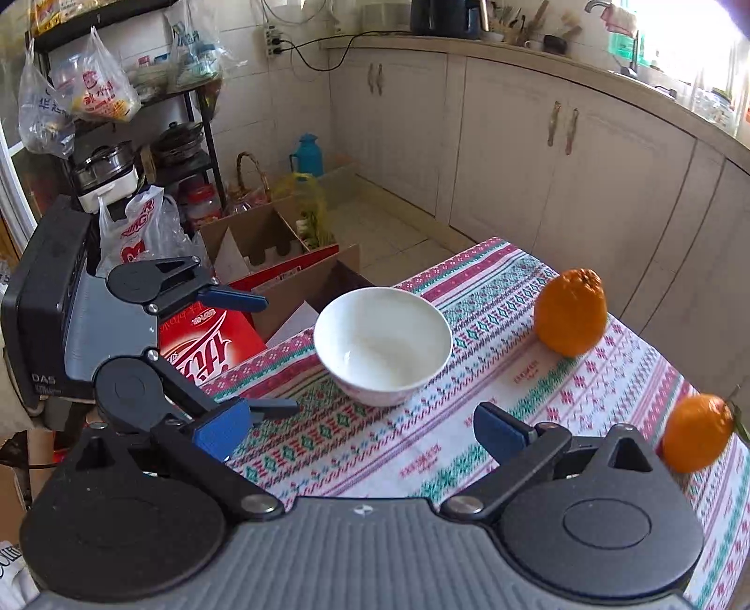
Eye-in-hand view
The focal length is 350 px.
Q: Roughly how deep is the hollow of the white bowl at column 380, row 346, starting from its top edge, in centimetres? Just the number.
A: 5.3
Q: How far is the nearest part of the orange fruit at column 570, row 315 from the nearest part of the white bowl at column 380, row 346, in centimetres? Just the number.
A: 10.6
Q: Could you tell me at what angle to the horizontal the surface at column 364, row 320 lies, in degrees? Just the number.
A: 54
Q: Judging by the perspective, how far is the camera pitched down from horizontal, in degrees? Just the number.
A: 45
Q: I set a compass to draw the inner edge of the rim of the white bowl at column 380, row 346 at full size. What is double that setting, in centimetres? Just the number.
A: 10.3
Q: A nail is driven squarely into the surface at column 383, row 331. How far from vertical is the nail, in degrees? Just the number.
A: 57
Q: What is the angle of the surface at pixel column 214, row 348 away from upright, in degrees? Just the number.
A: 87
